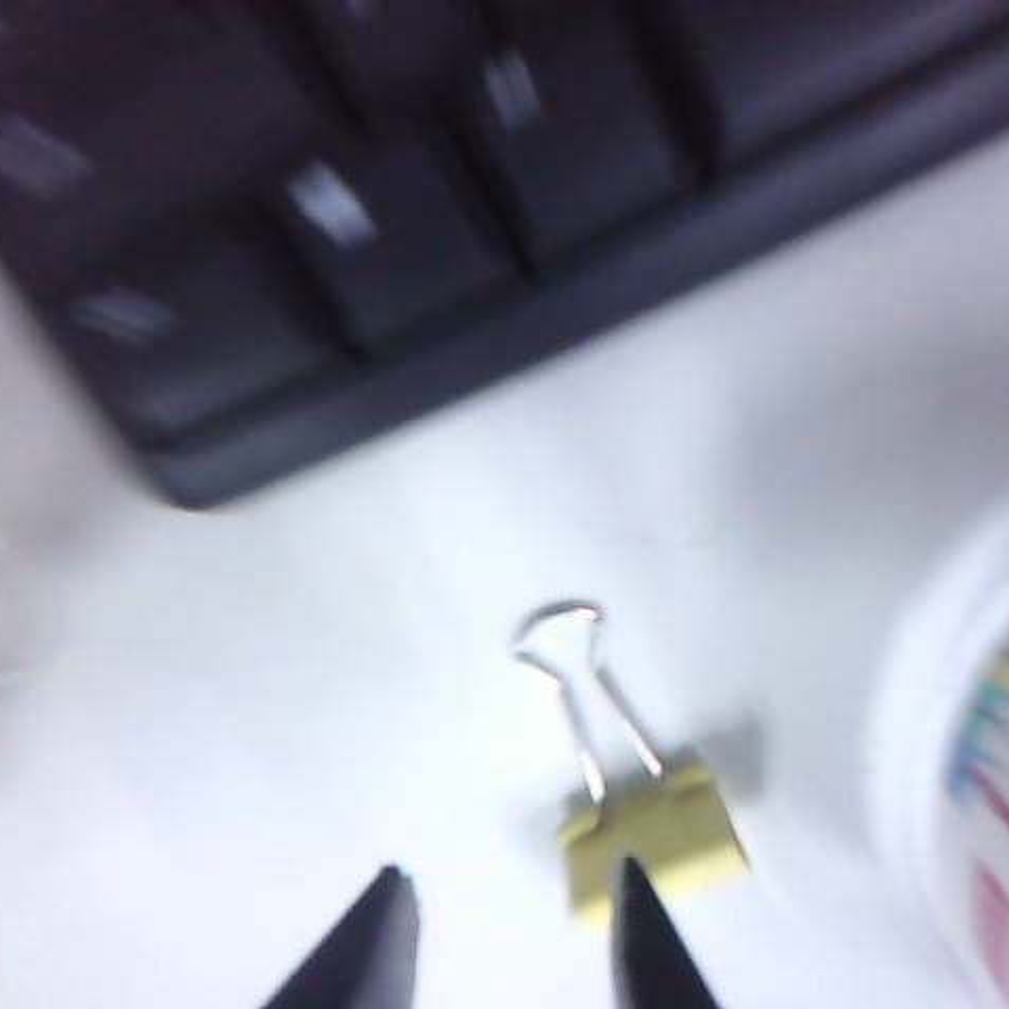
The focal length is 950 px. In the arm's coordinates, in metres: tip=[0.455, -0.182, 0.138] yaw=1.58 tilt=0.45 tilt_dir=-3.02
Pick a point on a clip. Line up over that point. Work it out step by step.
Clip: pixel (646, 831)
Going straight down, the gripper lands at: (566, 731)
Gap right in the picture ≈ 0.013 m
Gap up in the picture ≈ -0.013 m
Picture right, in the arm's axes = (cos(yaw), sin(yaw)) = (cos(1.58), sin(1.58)) = (-0.009, 1.000)
Picture up, in the arm's axes = (-sin(yaw), cos(yaw)) = (-1.000, -0.009)
Move = gap right × picture right + gap up × picture up = 0.013 × (-0.009, 1.000) + (-0.013) × (-1.000, -0.009) = (0.013, 0.013) m
Goal = tip + move = (0.455, -0.182) + (0.013, 0.013) = (0.468, -0.169) m
Length of the move = √(0.013² + 0.013²) = 0.018 m
Lined up before moving (within 0.02 m)? 0.018 < 0.02, so yes
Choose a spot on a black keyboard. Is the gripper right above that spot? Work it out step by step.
Black keyboard: pixel (444, 190)
Going straight down, the gripper lands at: (566, 731)
Gap right in the picture ≈ -0.012 m
Gap up in the picture ≈ 0.073 m
Picture right, in the arm's axes = (cos(yaw), sin(yaw)) = (cos(1.58), sin(1.58)) = (-0.009, 1.000)
Picture up, in the arm's axes = (-sin(yaw), cos(yaw)) = (-1.000, -0.009)
Move = gap right × picture right + gap up × picture up = -0.012 × (-0.009, 1.000) + 0.073 × (-1.000, -0.009) = (-0.073, -0.013) m
Goal = tip + move = (0.455, -0.182) + (-0.073, -0.013) = (0.382, -0.195) m
Length of the move = √((-0.073)² + (-0.013)²) = 0.074 m
Lined up (within 0.02 m)? 0.074 ≥ 0.02, so no
